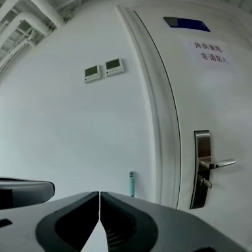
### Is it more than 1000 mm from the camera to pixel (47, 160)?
no

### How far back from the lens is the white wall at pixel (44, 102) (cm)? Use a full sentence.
The white wall at pixel (44, 102) sits 51 cm from the camera.

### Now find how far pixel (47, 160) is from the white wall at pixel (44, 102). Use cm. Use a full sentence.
The white wall at pixel (44, 102) and pixel (47, 160) sit about 39 cm from each other.

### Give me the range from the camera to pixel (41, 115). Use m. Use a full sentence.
Looking through the camera, pixel (41, 115) is about 0.50 m away.

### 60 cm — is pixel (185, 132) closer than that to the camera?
yes

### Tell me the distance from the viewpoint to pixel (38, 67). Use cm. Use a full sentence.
Pixel (38, 67) has a depth from the camera of 56 cm.

